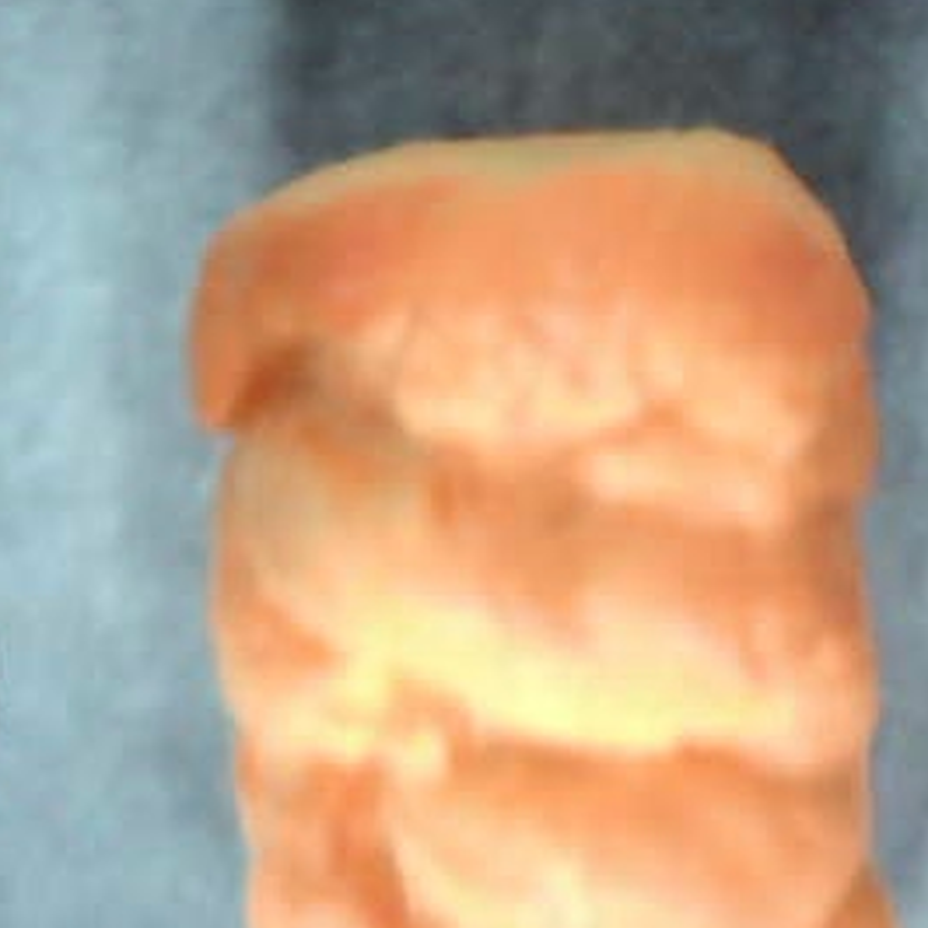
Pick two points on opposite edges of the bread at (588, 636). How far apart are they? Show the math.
True size ≈ 5.0 cm
Edge pixels: (217, 655), (864, 623)
Size in pixels = √((864 − 217)² + (655 − 623)²) = 648 px
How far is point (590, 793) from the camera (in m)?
0.112
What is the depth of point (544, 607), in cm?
10.9
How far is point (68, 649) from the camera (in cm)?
17.7
